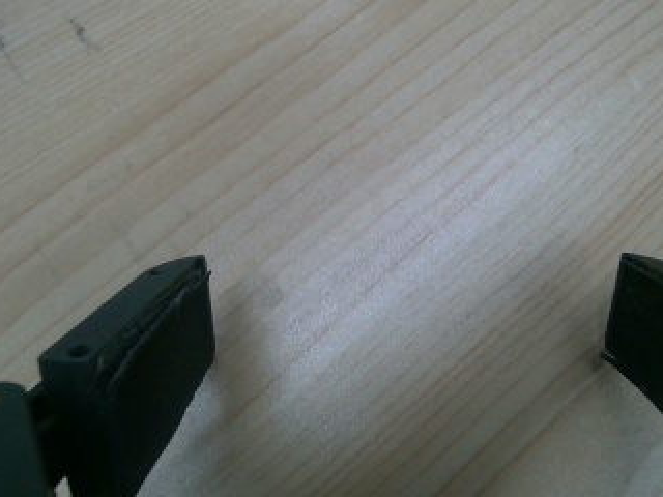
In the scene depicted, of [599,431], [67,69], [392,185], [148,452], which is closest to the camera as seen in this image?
[148,452]

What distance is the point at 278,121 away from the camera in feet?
0.410

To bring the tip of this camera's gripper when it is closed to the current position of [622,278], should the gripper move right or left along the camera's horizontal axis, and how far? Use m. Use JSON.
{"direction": "right", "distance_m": 0.037}

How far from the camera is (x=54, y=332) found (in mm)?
113

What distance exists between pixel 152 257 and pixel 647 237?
0.123 meters

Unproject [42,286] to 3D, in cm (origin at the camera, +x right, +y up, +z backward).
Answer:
(-7.2, -1.0, -11.7)

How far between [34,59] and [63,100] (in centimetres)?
1.9

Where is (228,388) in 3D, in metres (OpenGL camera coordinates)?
(-0.023, -0.032, -0.105)

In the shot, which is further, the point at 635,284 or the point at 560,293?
the point at 560,293

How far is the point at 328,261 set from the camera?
0.366 feet

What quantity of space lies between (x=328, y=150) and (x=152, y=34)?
0.067m

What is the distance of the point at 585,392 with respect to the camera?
9.6cm

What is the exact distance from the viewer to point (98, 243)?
0.119 meters

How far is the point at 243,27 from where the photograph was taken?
13.6 centimetres

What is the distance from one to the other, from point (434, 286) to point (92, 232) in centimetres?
8.8

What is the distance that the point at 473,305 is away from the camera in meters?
0.105

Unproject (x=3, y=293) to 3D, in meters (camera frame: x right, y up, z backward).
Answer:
(-0.082, -0.011, -0.117)

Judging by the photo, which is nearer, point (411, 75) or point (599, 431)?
point (599, 431)

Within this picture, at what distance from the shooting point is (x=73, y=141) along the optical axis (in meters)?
0.129

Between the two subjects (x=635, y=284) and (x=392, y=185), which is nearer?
(x=635, y=284)

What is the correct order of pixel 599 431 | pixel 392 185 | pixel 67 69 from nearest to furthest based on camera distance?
1. pixel 599 431
2. pixel 392 185
3. pixel 67 69

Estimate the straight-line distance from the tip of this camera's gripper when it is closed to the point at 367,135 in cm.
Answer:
4.0

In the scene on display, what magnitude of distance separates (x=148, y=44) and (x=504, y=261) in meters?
0.120

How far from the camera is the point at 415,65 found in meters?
0.126

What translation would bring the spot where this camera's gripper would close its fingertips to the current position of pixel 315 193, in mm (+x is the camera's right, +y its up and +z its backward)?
(-21, 22, -5)

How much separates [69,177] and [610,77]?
15.1 cm

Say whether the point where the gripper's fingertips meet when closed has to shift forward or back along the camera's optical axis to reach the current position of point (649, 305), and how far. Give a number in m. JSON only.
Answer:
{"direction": "back", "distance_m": 0.039}
